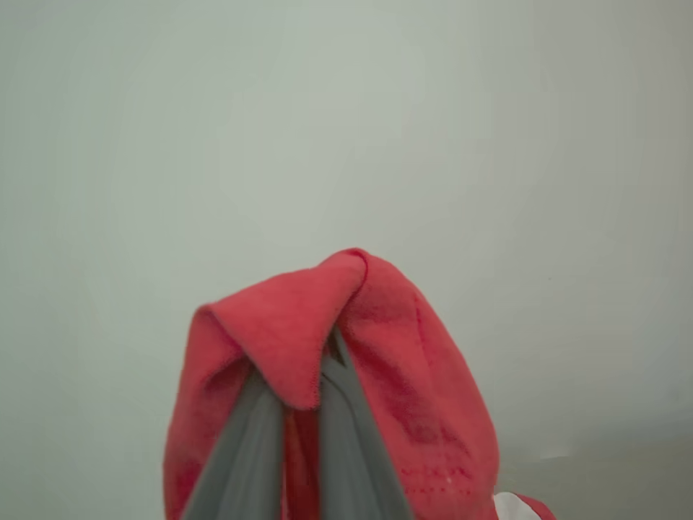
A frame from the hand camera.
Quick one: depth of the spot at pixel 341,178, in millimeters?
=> About 645 millimeters.
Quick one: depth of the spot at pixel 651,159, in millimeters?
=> About 700 millimeters.
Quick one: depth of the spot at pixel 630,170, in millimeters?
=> About 698 millimeters.
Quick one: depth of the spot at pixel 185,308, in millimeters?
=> About 628 millimeters.
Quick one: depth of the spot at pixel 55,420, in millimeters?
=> About 609 millimeters.
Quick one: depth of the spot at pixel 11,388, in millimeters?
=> About 593 millimeters.
